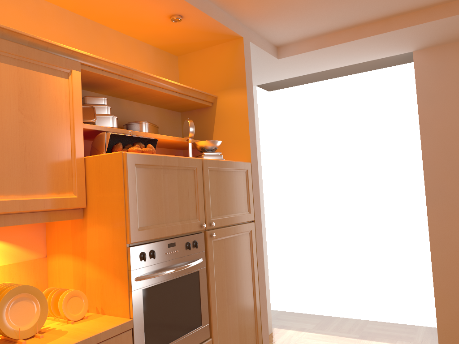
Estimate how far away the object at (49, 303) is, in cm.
183.4
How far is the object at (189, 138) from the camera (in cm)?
257.0
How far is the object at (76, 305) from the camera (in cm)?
177.5
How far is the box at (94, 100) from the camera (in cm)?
225.0
